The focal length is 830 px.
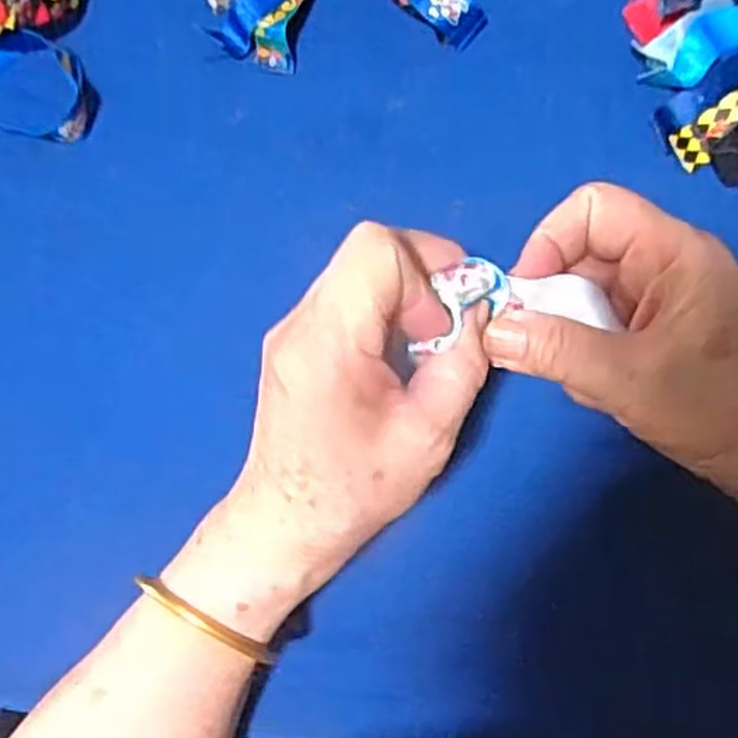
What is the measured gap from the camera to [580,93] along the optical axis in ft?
1.35

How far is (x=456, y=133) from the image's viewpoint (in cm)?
41.3

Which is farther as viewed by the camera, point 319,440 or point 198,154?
point 198,154

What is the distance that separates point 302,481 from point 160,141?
0.21 metres

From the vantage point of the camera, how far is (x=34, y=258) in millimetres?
410

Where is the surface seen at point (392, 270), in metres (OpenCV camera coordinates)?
(0.008, -0.031, 0.279)

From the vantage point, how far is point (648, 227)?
0.991ft

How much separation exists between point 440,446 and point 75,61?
277mm

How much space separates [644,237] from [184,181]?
0.22 metres

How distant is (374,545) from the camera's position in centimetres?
37.3

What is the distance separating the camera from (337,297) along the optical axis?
0.910ft

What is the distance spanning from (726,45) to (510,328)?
199mm

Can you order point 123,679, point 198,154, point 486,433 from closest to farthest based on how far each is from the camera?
point 123,679
point 486,433
point 198,154

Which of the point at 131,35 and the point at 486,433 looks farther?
the point at 131,35

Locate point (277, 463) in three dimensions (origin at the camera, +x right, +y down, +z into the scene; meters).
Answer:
(-0.032, 0.034, 0.293)

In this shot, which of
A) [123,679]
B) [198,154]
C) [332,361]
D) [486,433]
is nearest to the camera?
[332,361]

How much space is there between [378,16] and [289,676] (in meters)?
0.32

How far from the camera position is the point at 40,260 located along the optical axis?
1.344ft

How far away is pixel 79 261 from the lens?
40.8cm

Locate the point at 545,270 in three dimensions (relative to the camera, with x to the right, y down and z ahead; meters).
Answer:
(0.067, -0.036, 0.318)

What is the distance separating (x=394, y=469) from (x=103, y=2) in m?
0.29

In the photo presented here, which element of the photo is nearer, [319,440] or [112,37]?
[319,440]

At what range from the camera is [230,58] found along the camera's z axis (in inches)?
16.81
